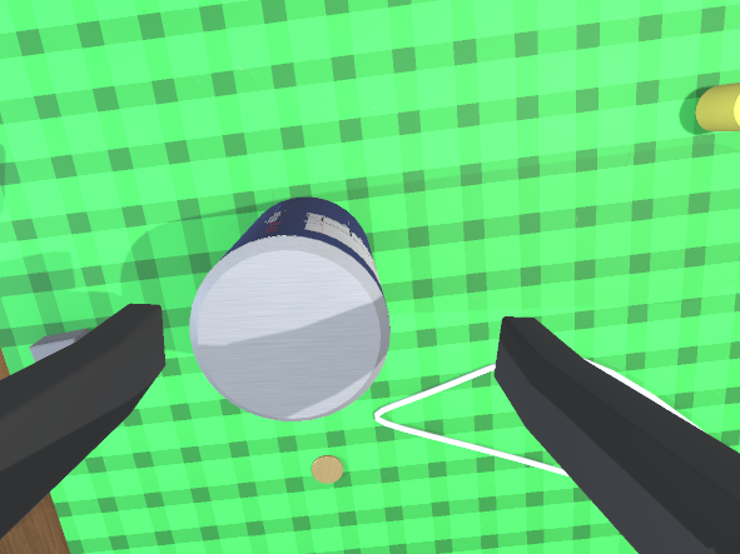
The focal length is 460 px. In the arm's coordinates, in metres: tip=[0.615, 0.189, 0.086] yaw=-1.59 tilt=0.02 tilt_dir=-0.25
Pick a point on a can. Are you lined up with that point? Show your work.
Can: at (293, 314)
Spot straight below the gripper: (332, 298)
Offset right in the picture ≈ -0.014 m
Offset up in the picture ≈ -0.006 m
Picture right, in the arm's axes = (cos(yaw), sin(yaw)) = (cos(-1.59), sin(-1.59)) = (-0.019, -1.000)
Picture up, in the arm's axes = (-sin(yaw), cos(yaw)) = (1.000, -0.019)
Move = offset right * picture right + offset up * picture up = -0.014 * (-0.019, -1.000) + (-0.006) * (1.000, -0.019) = (-0.006, 0.014) m
New position = tip + move = (0.615, 0.189) + (-0.006, 0.014) = (0.609, 0.203) m
Length of the move = sqrt((-0.006)^2 + 0.014^2) = 0.015 m
Lined up (within 0.02 m)? 0.015 < 0.02, so yes
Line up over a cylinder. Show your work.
Cylinder: at (720, 108)
Spot straight below the gripper: (332, 298)
Offset right in the picture ≈ 0.195 m
Offset up in the picture ≈ 0.076 m
Picture right, in the arm's axes = (cos(yaw), sin(yaw)) = (cos(-1.59), sin(-1.59)) = (-0.019, -1.000)
Picture up, in the arm's axes = (-sin(yaw), cos(yaw)) = (1.000, -0.019)
Move = offset right * picture right + offset up * picture up = 0.195 * (-0.019, -1.000) + 0.076 * (1.000, -0.019) = (0.072, -0.196) m
New position = tip + move = (0.615, 0.189) + (0.072, -0.196) = (0.687, -0.007) m
Length of the move = sqrt(0.072^2 + (-0.196)^2) = 0.209 m
Lined up before the move (within 0.02 m)? 0.209 >= 0.02, so no
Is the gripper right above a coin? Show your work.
Coin: at (327, 469)
Spot straight below the gripper: (332, 298)
Offset right in the picture ≈ 0.000 m
Offset up in the picture ≈ -0.161 m
Picture right, in the arm's axes = (cos(yaw), sin(yaw)) = (cos(-1.59), sin(-1.59)) = (-0.019, -1.000)
Picture up, in the arm's axes = (-sin(yaw), cos(yaw)) = (1.000, -0.019)
Move = offset right * picture right + offset up * picture up = 0.000 * (-0.019, -1.000) + (-0.161) * (1.000, -0.019) = (-0.161, 0.003) m
New position = tip + move = (0.615, 0.189) + (-0.161, 0.003) = (0.454, 0.192) m
Length of the move = sqrt((-0.161)^2 + 0.003^2) = 0.161 m
Lined up (within 0.02 m)? 0.161 >= 0.02, so no
